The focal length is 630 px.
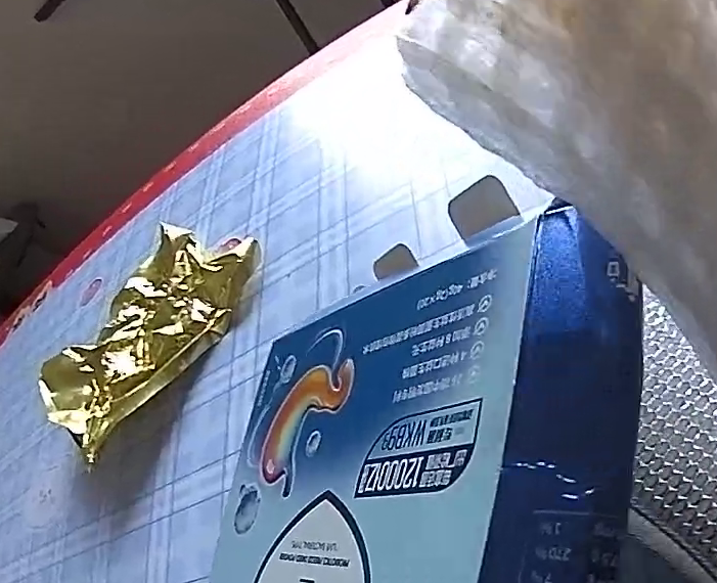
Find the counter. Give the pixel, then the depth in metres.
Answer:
(92, 549), 0.288 metres

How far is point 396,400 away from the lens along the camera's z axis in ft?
0.417

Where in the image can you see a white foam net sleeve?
(708, 182)

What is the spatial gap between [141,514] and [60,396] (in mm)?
100

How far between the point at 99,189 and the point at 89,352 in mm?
1101

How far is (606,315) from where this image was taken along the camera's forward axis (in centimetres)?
9.8

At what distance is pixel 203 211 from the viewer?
41.0cm

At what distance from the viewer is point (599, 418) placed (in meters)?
0.091

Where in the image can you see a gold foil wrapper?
(146, 334)

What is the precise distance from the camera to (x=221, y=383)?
0.287 m

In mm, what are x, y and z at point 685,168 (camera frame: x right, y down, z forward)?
(42, -19, 75)

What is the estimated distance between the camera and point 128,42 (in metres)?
1.126

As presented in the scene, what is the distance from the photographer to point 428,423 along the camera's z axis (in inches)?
4.52

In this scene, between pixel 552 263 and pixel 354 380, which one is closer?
pixel 552 263

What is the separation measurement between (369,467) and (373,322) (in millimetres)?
39

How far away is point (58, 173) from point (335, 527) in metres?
1.363

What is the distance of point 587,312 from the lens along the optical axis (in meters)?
0.100

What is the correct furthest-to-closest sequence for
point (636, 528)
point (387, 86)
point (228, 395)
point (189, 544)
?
1. point (387, 86)
2. point (228, 395)
3. point (189, 544)
4. point (636, 528)

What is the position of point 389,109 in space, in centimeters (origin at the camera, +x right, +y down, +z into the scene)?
(1.5, -10.0, 33.5)

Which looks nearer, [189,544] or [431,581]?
[431,581]
